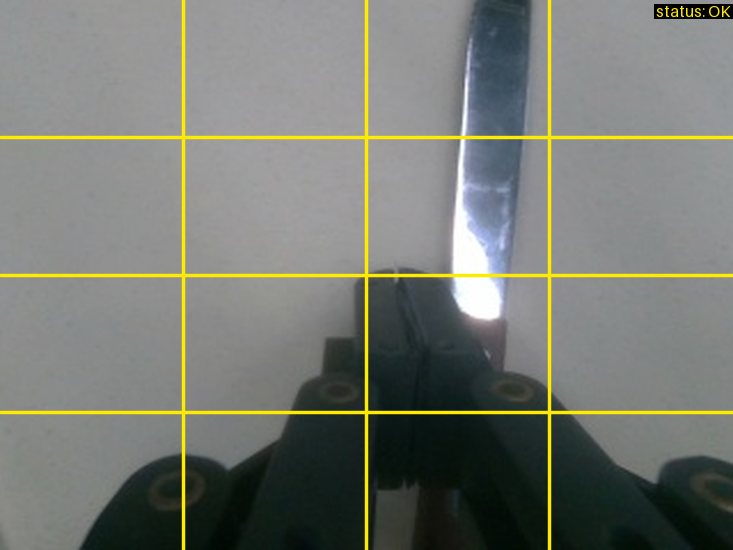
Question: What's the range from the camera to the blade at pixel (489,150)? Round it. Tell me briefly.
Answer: It's 0.13 m away.

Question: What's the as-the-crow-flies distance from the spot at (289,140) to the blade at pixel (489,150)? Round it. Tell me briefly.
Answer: I get 0.05 m.

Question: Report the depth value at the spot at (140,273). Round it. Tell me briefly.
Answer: 0.12 m or so.

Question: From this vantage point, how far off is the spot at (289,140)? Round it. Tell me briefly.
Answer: I'd estimate 0.13 m.

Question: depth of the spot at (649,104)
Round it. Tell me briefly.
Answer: Maybe 0.13 m.

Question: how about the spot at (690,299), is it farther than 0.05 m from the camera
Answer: Yes

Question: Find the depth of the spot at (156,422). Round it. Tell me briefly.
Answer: 0.11 m from the camera.

